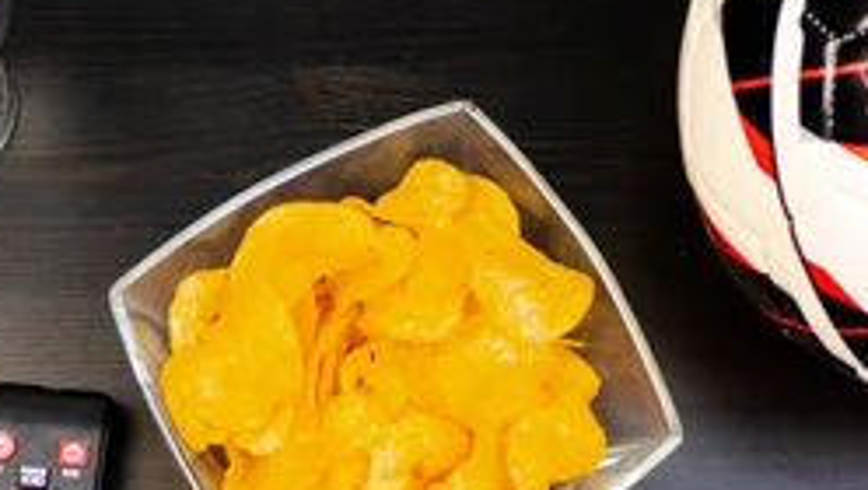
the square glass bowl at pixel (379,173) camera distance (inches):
34.0
